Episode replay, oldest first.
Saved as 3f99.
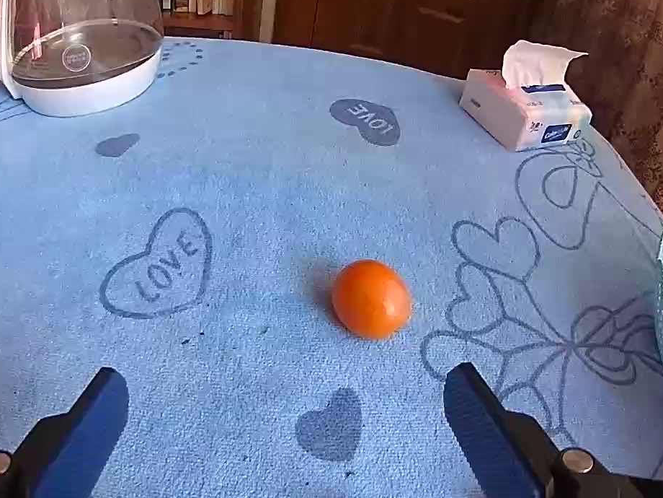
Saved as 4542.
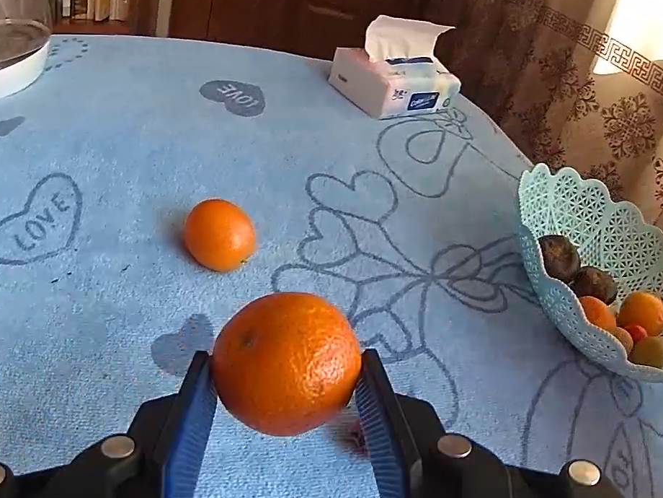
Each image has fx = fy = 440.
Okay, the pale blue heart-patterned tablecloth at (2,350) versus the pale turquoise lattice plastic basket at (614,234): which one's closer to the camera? The pale blue heart-patterned tablecloth.
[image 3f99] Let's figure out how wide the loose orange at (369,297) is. 4 centimeters.
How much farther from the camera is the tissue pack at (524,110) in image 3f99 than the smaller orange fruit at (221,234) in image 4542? 12 centimeters.
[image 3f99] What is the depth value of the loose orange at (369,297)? 21 centimeters.
